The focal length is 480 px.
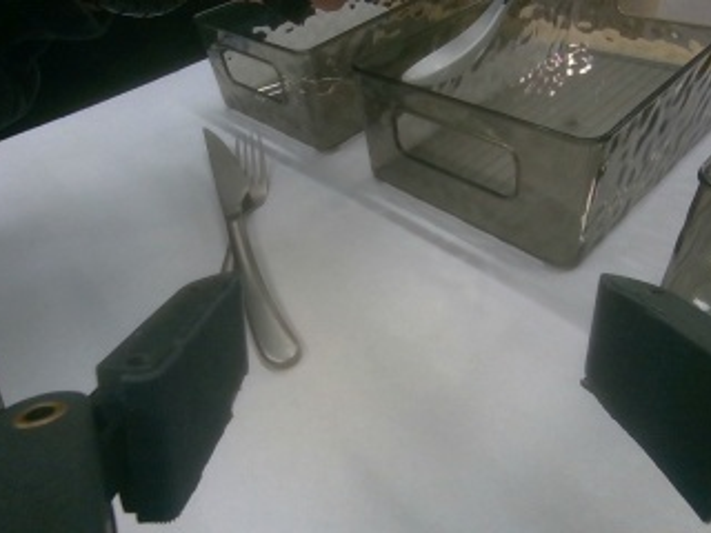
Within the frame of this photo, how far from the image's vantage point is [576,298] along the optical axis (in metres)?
0.230

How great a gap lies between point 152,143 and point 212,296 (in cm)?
37.3

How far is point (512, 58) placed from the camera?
378 millimetres

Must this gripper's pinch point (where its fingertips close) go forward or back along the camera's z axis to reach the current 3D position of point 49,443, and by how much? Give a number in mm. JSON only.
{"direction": "back", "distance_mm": 55}

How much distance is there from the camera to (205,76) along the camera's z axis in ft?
1.635

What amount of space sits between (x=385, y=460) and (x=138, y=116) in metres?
0.402

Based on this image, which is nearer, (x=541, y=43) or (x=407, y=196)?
(x=407, y=196)

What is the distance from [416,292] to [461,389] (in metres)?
0.060

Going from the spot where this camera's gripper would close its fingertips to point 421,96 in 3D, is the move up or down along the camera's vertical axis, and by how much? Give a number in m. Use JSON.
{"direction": "up", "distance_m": 0.094}

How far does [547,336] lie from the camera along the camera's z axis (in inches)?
8.57

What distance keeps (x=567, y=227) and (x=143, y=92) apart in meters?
0.441

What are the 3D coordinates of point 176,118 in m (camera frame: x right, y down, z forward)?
(-0.160, -0.133, 0.438)

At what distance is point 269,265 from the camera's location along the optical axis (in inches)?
11.09

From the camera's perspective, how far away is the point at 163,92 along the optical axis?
485 mm

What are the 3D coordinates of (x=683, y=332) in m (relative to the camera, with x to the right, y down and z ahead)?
(0.052, 0.010, 0.074)

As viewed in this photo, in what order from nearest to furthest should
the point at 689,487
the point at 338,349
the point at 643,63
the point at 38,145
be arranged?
1. the point at 689,487
2. the point at 338,349
3. the point at 643,63
4. the point at 38,145

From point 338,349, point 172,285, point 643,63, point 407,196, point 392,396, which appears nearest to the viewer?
point 392,396

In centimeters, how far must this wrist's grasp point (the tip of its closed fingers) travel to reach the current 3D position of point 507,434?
10.8

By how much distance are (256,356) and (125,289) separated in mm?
105

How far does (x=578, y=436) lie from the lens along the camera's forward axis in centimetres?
18.3

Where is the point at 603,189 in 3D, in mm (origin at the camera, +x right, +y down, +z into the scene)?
(114, -35, 216)

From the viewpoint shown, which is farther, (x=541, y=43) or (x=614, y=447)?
(x=541, y=43)

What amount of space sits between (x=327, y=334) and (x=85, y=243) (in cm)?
19.2

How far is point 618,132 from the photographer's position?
198 millimetres

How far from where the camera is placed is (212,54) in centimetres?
40.4

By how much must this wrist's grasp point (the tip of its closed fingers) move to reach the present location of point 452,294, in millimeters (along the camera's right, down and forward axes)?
(36, 8, 133)
